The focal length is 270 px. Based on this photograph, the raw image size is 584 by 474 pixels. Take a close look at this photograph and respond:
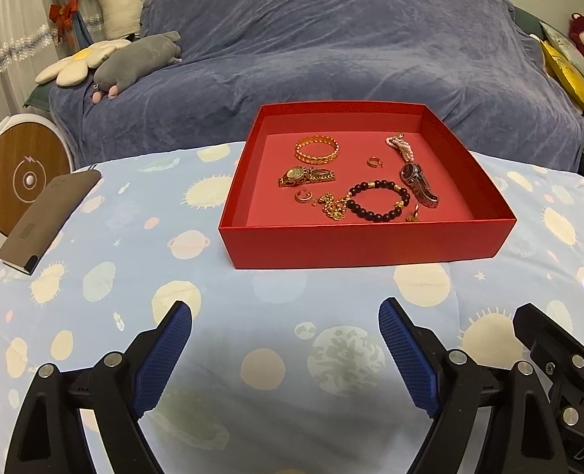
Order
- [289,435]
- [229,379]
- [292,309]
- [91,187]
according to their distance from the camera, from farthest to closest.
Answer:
[91,187]
[292,309]
[229,379]
[289,435]

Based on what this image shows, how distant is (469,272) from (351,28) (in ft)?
3.446

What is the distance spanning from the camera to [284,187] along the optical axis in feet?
0.934

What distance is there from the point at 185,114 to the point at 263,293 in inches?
29.30

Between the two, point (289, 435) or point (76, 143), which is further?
point (76, 143)

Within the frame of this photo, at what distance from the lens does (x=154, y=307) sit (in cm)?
19.5

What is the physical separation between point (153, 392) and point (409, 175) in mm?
289

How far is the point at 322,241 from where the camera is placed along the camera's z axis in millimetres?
187

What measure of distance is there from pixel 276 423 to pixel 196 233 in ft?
0.606

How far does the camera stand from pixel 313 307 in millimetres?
189

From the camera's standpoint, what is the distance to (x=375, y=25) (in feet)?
2.553

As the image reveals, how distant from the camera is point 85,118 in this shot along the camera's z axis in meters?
0.750

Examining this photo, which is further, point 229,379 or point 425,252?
point 425,252

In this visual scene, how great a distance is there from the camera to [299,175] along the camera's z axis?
0.899ft

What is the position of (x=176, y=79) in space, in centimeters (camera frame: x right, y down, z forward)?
(-38.3, -52.5, 71.6)

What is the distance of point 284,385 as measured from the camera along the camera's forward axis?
152 millimetres

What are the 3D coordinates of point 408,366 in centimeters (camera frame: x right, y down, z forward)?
(4.0, 4.4, 7.7)

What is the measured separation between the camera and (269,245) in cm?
19.2

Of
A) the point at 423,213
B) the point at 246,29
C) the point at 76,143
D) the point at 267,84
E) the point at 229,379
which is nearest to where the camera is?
the point at 229,379

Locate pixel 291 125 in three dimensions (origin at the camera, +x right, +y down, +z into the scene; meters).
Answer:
(0.000, -0.159, 0.359)

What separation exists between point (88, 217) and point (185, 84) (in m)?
0.618

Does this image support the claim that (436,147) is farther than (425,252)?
Yes

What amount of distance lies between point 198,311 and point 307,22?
110.8 cm
